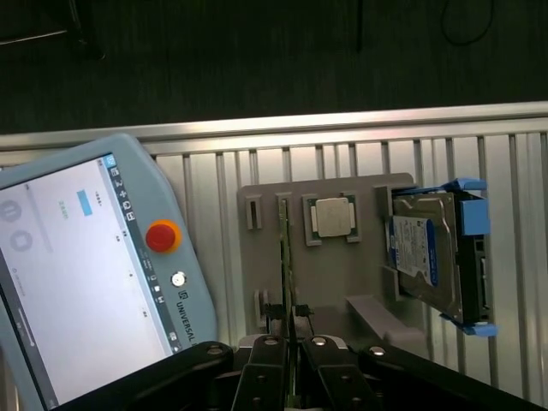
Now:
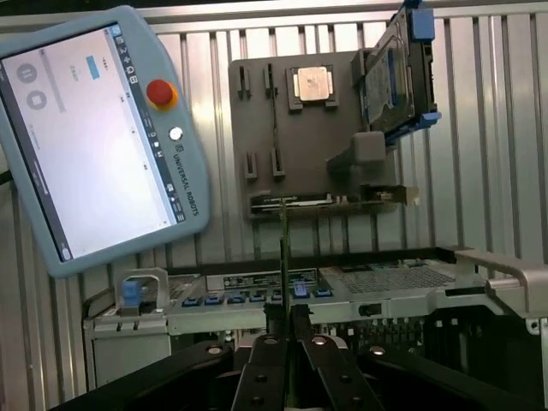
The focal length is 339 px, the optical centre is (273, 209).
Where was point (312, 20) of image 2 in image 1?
[332, 139]
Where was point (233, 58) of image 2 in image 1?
[242, 181]
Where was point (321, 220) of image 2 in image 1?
hidden
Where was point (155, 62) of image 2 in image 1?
[155, 198]
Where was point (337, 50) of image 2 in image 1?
[359, 170]
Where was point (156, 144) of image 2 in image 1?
[156, 288]
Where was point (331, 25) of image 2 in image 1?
[353, 143]
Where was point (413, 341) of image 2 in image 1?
out of view
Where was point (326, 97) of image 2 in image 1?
[348, 232]
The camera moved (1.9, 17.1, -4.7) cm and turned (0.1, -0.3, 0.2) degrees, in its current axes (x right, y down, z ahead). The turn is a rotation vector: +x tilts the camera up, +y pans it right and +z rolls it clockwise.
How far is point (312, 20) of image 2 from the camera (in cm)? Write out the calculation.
In image 1: (332, 139)
Lens distortion: small
Without the rotation = (332, 139) rotated by (-0.1, 0.3, -0.2) degrees = (334, 139)
Shift in y = 139 − 20 = 119 px
Pixels from centre = 139 − 209 = -70 px
Depth = (focal length × move down − pixels from centre × move ahead) ÷ shift = (339 × 17.1 − (-70) × (-4.7)) ÷ 119 = (5796.9 − 329) ÷ 119 = 5467.9 ÷ 119 = 45.9 cm
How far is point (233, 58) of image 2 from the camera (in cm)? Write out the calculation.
In image 1: (242, 181)
Lens distortion: small
Without the rotation = (242, 181) rotated by (-0.1, 0.3, -0.2) degrees = (244, 182)
Shift in y = 182 − 58 = 124 px
Pixels from centre = 182 − 209 = -27 px
Depth = (focal length × move down − pixels from centre × move ahead) ÷ shift = (339 × 17.1 − (-27) × (-4.7)) ÷ 124 = (5796.9 − 126.9) ÷ 124 = 5670 ÷ 124 = 45.7 cm
